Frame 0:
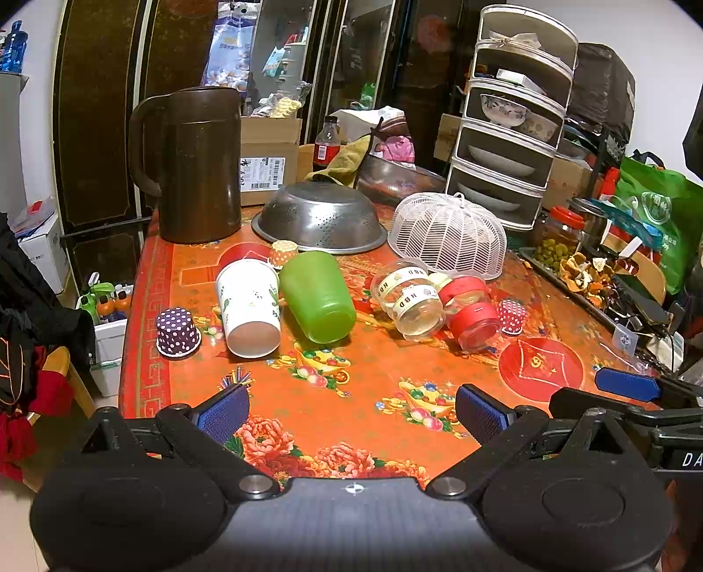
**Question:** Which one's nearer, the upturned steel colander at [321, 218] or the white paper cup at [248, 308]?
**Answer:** The white paper cup.

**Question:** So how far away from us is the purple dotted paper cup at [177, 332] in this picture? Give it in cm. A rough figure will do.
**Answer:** 28 cm.

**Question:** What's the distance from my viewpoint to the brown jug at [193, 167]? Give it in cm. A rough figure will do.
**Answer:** 43 cm.

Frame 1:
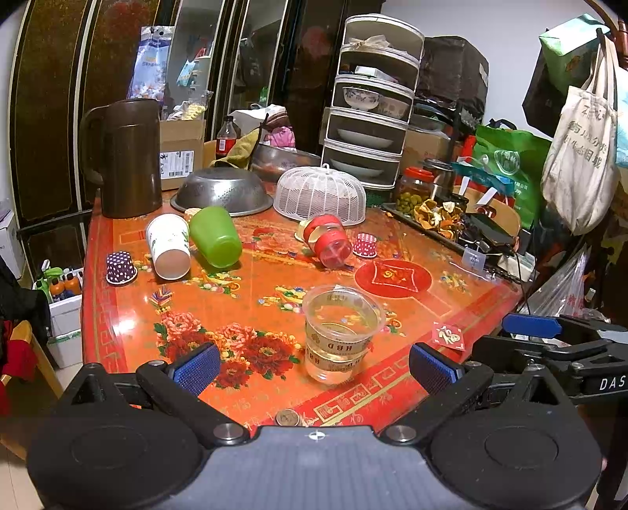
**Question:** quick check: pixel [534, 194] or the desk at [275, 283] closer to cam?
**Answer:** The desk at [275, 283].

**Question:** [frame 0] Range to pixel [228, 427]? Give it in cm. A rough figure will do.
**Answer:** 12 cm.

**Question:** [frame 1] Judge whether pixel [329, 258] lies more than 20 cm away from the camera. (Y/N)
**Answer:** Y.

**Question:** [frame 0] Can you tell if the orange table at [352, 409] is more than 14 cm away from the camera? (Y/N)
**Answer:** Y.

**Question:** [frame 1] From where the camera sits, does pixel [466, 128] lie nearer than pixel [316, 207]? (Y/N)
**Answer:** N.

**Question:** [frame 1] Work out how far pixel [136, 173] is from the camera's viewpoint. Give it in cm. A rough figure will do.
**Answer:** 50 cm.

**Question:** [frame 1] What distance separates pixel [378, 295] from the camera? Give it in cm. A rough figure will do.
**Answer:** 43 cm.

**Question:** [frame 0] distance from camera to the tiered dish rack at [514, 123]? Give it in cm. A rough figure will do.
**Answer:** 52 cm.

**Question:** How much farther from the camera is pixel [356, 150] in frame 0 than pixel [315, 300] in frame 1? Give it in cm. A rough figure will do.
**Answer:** 42 cm.

